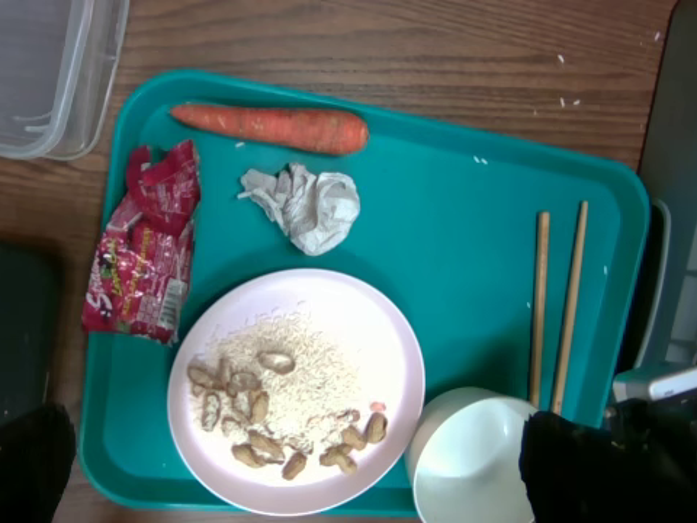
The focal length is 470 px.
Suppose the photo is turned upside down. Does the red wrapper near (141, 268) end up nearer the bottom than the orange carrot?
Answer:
no
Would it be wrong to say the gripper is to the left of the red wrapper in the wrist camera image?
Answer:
yes
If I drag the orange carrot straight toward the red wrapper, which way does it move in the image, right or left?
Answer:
left
